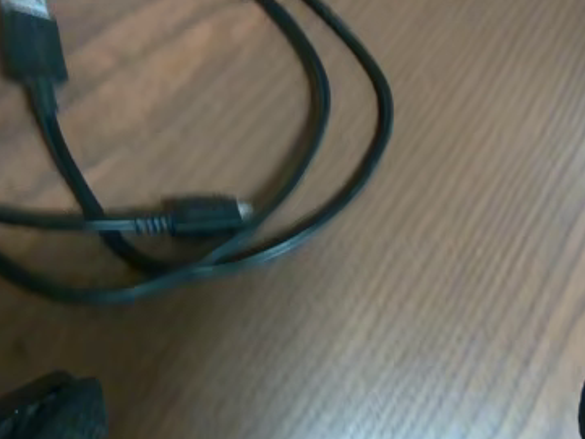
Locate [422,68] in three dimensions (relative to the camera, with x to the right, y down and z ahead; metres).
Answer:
(0.054, -0.062, 0.213)

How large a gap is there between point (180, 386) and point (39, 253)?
55 millimetres

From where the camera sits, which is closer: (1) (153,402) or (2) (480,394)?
(1) (153,402)

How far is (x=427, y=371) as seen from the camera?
177mm

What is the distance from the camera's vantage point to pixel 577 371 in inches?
7.62

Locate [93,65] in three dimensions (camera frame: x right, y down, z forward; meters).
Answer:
(-0.064, -0.050, 0.176)

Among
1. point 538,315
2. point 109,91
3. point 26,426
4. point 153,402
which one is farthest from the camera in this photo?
point 538,315

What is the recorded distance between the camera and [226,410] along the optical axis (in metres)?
0.157

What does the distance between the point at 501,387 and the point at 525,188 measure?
8.2 cm

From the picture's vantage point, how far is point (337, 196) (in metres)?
0.187

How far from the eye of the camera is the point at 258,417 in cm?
15.9

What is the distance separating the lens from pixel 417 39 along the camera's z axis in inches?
8.53

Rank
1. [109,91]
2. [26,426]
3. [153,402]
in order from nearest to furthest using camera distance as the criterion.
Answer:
[26,426] → [153,402] → [109,91]

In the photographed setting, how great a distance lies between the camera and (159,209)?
0.553 feet

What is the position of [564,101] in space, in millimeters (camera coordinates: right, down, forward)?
(126, -55, 232)

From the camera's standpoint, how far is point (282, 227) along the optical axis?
178mm

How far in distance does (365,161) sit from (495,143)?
62 millimetres

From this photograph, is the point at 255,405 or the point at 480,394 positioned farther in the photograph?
the point at 480,394

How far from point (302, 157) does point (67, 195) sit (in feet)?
0.247

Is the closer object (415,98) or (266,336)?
(266,336)

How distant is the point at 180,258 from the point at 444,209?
0.099 meters

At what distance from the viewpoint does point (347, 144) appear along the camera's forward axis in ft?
0.634

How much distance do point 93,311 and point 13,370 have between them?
2.4cm
